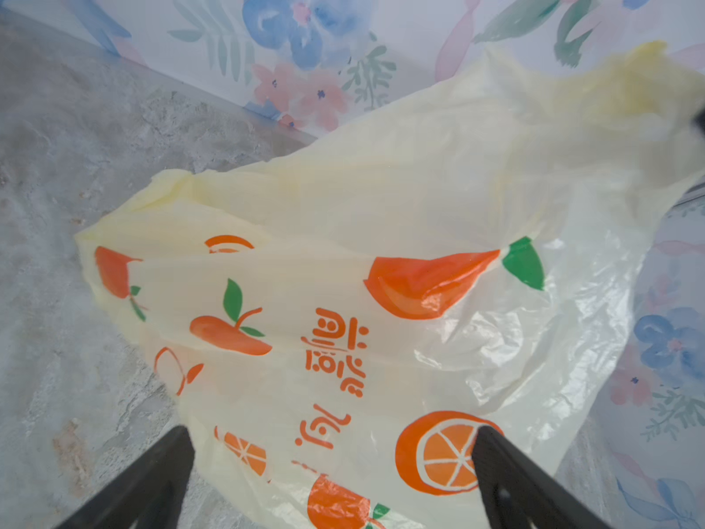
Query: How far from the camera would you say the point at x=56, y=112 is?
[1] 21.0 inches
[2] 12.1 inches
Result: 2
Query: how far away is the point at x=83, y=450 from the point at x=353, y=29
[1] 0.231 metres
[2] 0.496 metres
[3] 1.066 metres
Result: 2
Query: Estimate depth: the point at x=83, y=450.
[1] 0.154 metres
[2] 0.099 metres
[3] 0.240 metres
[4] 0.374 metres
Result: 3
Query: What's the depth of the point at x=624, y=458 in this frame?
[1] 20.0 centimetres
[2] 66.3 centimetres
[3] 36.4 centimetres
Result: 2
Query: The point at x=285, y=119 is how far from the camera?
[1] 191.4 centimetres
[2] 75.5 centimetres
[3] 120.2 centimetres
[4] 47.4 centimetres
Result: 4
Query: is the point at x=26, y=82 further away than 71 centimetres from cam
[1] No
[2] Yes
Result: 1
